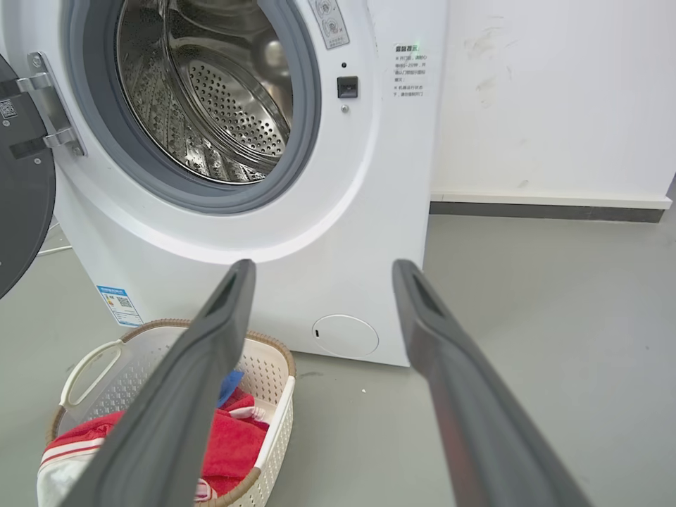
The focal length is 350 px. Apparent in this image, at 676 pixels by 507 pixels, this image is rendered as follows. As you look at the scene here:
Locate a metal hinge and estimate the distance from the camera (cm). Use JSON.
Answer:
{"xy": [49, 106], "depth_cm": 44.2}

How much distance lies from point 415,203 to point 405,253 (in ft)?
0.242

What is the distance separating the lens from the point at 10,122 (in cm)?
40.5

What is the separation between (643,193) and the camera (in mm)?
939

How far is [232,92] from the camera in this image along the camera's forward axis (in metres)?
0.749

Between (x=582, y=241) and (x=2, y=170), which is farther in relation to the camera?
(x=582, y=241)

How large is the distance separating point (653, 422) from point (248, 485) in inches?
24.17

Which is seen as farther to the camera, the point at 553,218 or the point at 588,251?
the point at 553,218

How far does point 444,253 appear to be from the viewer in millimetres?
927

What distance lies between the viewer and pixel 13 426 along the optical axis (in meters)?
0.574

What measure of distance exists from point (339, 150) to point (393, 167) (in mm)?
71

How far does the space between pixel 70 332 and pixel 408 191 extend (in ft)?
2.674

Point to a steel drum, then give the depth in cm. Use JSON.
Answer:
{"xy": [213, 91], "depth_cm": 74.1}

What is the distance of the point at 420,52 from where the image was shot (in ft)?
1.084

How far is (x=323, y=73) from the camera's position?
14.78 inches

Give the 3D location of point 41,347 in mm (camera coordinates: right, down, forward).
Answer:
(-660, 210, 724)

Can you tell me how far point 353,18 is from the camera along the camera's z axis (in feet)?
1.101

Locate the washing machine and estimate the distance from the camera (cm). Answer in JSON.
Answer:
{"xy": [320, 233], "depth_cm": 47.6}

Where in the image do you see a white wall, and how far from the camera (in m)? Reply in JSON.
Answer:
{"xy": [573, 98], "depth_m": 0.842}

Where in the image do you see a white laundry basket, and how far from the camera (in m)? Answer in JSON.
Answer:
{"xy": [277, 415], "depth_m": 0.417}

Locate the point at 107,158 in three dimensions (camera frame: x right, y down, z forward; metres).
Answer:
(-0.343, -0.142, 0.492)

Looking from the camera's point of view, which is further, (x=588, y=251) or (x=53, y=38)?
(x=588, y=251)
